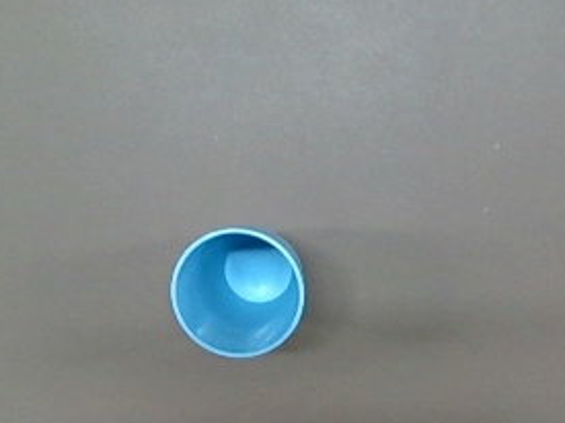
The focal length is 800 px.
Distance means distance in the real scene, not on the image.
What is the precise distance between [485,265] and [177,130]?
9.27 inches

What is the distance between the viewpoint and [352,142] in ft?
1.845

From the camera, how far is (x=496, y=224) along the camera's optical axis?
55.7 centimetres

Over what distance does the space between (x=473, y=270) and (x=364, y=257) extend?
0.079m

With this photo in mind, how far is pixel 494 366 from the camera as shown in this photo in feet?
1.855

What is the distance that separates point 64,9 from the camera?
1.864 ft

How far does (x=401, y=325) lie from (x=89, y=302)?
0.746ft

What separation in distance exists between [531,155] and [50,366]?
380 millimetres

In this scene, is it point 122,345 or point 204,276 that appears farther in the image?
point 122,345

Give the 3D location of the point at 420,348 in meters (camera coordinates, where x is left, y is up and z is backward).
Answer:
(-0.101, -0.100, -0.570)

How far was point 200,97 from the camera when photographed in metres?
0.567

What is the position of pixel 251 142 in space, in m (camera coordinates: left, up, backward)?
(0.020, 0.046, -0.568)

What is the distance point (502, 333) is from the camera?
0.563 m

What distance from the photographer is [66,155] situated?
57.9 cm

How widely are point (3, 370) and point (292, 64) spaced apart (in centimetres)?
30.7

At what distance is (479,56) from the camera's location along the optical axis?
0.548 metres

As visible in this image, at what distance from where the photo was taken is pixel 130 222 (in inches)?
22.87

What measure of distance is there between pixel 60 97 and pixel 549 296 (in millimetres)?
368

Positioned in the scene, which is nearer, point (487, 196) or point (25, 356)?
point (487, 196)

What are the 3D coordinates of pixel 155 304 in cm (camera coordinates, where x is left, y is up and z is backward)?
(9.2, -6.9, -58.5)
